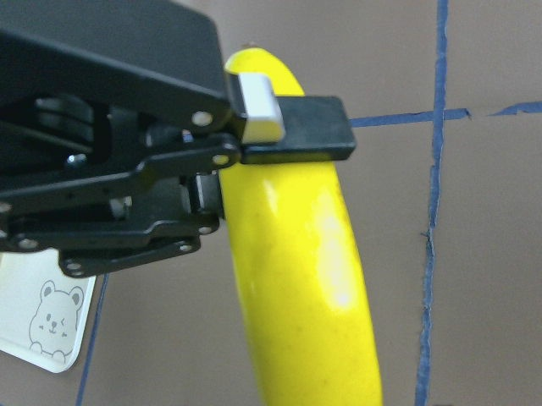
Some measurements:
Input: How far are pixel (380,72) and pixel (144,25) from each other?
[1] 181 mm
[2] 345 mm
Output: 2
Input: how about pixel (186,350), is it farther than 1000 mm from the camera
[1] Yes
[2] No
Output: 2
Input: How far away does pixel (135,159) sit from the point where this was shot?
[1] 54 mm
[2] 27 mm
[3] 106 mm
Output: 3
